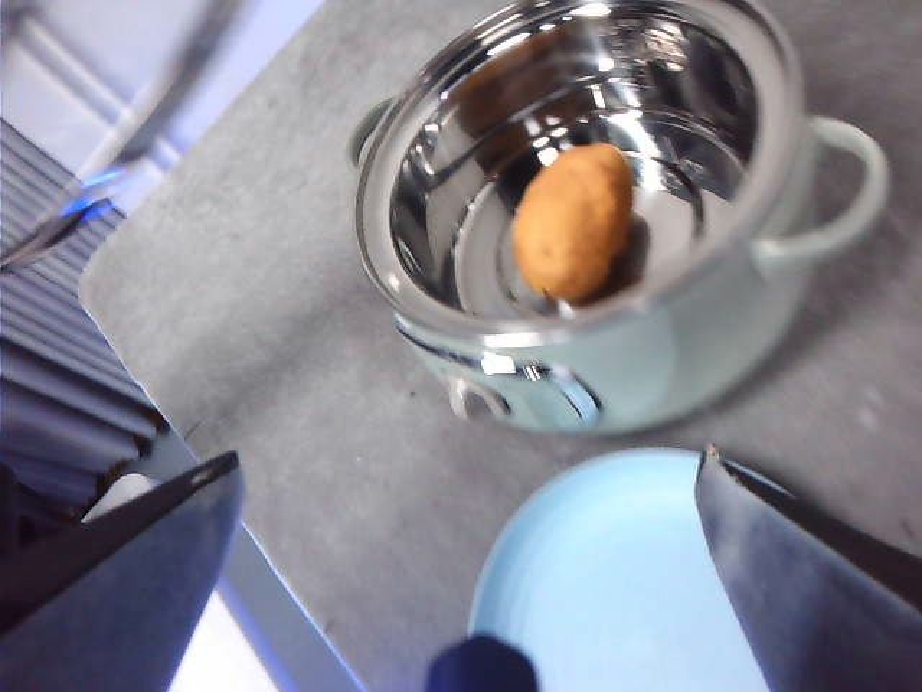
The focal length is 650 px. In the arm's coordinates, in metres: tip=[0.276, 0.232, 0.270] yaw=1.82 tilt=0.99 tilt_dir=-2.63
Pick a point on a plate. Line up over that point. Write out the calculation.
Plate: pixel (600, 584)
Going straight down, the gripper lands at: (650, 646)
Error right in the image ≈ -0.023 m
Error up in the image ≈ 0.032 m
Image right, in the arm's axes = (cos(yaw), sin(yaw)) = (cos(1.82), sin(1.82)) = (-0.247, 0.969)
Image up, in the arm's axes = (-sin(yaw), cos(yaw)) = (-0.969, -0.247)
Move = error right × image right + error up × image up = -0.023 × (-0.247, 0.969) + 0.032 × (-0.969, -0.247) = (-0.025, -0.030) m
Target = tip + move = (0.276, 0.232) + (-0.025, -0.030) = (0.251, 0.202) m
Distance to move = √((-0.025)² + (-0.030)²) = 0.039 m
Already lined up (within 0.02 m)? 0.039 ≥ 0.02, so no
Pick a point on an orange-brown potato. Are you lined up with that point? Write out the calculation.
Orange-brown potato: pixel (571, 224)
Going straight down, the gripper lands at: (650, 646)
Error right in the image ≈ -0.001 m
Error up in the image ≈ 0.196 m
Image right, in the arm's axes = (cos(yaw), sin(yaw)) = (cos(1.82), sin(1.82)) = (-0.247, 0.969)
Image up, in the arm's axes = (-sin(yaw), cos(yaw)) = (-0.969, -0.247)
Move = error right × image right + error up × image up = -0.001 × (-0.247, 0.969) + 0.196 × (-0.969, -0.247) = (-0.190, -0.049) m
Target = tip + move = (0.276, 0.232) + (-0.190, -0.049) = (0.086, 0.183) m
Distance to move = √((-0.190)² + (-0.049)²) = 0.196 m
Lined up (within 0.02 m)? 0.196 ≥ 0.02, so no
